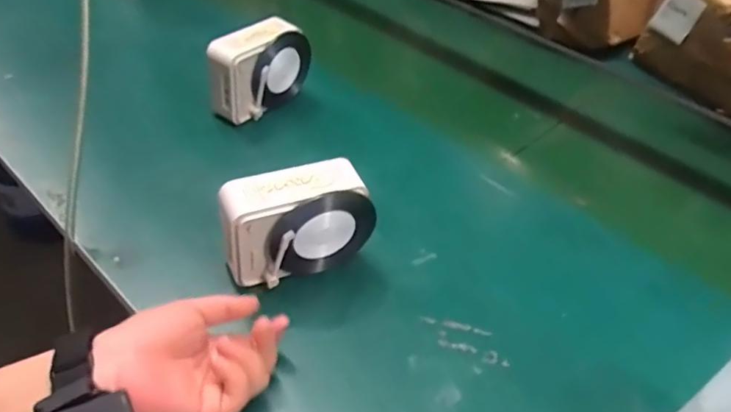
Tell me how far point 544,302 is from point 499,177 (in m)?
0.174

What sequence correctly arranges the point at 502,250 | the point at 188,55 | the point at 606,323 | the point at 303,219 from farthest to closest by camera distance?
1. the point at 188,55
2. the point at 502,250
3. the point at 606,323
4. the point at 303,219

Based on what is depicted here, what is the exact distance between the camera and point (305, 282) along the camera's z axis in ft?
1.687

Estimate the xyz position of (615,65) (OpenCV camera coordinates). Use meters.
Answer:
(0.422, -0.237, 0.924)

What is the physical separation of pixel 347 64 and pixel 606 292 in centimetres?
93.2

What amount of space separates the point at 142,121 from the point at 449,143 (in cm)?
45.7

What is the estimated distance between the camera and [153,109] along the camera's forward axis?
2.650 feet

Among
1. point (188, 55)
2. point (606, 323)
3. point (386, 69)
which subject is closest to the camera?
point (606, 323)

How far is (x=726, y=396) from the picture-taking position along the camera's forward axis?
37.3cm

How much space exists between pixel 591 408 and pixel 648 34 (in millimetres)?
693

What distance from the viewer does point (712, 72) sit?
2.710ft

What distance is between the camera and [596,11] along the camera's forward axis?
909mm

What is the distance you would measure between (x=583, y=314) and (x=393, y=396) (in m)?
0.211

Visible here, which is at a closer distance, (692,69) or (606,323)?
(606,323)

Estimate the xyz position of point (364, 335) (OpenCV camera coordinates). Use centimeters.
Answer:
(-0.1, 11.5, 48.1)

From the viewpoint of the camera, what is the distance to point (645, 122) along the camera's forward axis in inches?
38.80

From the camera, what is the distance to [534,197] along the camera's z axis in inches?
24.76

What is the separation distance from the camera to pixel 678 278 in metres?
0.554

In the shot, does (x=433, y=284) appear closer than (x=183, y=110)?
Yes

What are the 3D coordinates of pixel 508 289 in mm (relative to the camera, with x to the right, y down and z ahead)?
(141, 82, 537)

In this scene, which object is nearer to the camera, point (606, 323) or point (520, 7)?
point (606, 323)

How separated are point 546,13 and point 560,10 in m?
0.034

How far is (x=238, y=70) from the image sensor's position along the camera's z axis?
0.617m
